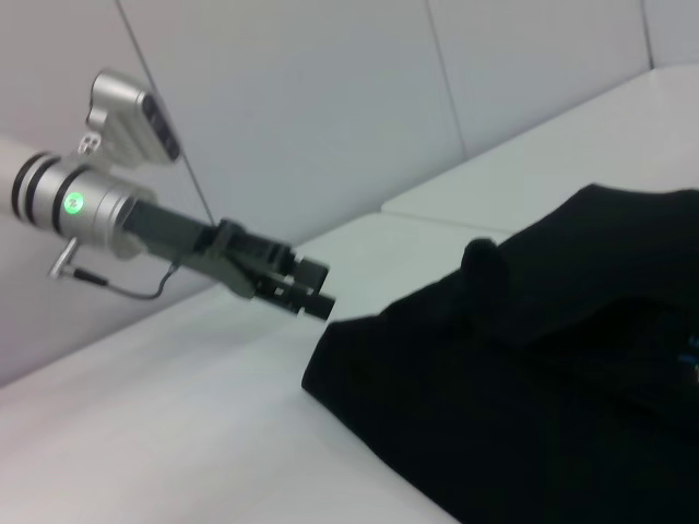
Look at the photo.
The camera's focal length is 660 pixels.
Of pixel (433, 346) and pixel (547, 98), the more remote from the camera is pixel (547, 98).
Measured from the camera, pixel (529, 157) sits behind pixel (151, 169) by 12 cm.
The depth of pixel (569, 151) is 87 cm.
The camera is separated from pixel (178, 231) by 51 cm.
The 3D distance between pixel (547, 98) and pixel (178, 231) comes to 75 cm.
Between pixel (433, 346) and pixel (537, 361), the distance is 8 cm.
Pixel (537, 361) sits 44 cm from the camera.
